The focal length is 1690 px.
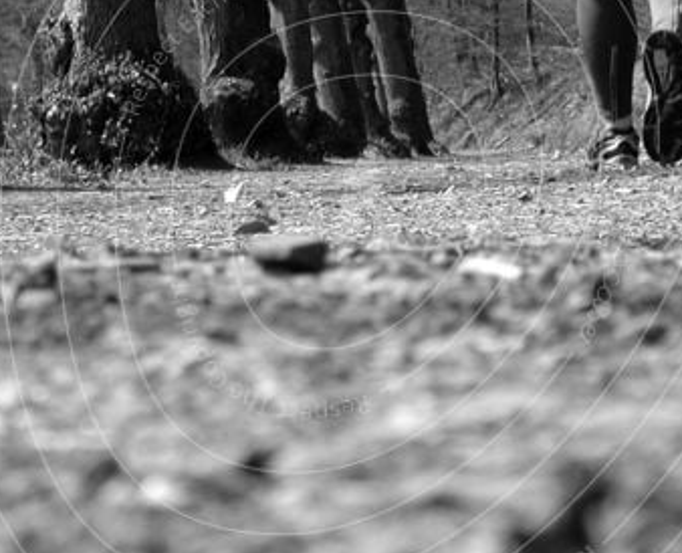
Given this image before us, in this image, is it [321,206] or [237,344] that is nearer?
[237,344]

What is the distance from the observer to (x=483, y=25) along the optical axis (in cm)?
4047

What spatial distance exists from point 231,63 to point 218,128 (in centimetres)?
54

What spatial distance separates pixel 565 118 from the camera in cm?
2329

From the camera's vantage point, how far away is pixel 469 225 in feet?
16.3

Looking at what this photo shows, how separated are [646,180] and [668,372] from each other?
3.67 metres

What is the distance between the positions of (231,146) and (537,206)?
823cm

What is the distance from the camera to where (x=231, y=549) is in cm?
161

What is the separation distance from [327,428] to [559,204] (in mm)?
3345

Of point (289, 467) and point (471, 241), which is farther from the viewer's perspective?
point (471, 241)

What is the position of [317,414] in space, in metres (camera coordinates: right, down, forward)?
(-0.03, 0.16, 1.99)

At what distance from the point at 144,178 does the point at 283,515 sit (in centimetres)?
794

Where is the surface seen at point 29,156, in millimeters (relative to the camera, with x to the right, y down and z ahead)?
(-1930, -744, 10496)

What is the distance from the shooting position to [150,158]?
10.4 metres

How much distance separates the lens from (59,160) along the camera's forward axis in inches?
389

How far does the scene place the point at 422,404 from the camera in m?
2.01

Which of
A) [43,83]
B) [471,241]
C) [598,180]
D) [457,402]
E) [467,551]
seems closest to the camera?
[467,551]

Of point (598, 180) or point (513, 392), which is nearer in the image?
point (513, 392)

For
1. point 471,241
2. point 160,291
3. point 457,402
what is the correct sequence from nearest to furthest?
point 457,402
point 160,291
point 471,241

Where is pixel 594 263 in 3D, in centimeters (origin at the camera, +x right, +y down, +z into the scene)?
(41, -2, 276)

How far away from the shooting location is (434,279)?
2.59 m

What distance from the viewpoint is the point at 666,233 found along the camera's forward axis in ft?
13.7

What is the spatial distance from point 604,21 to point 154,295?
396 cm
